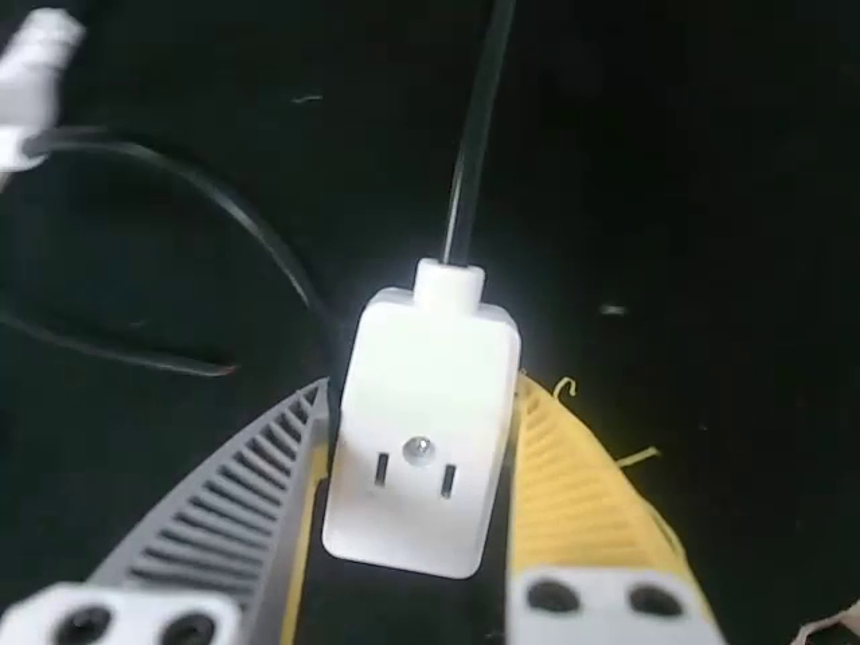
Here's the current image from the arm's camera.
The real-world width of the white two-prong plug seen at x=434, y=363 is close to 3.3 centimeters.
In the real world, the longest dimension of the white two-prong plug seen at x=434, y=363 is about 6.1 centimeters.
The white two-prong plug seen at x=434, y=363 appears at a camera distance of 12.0 centimeters.
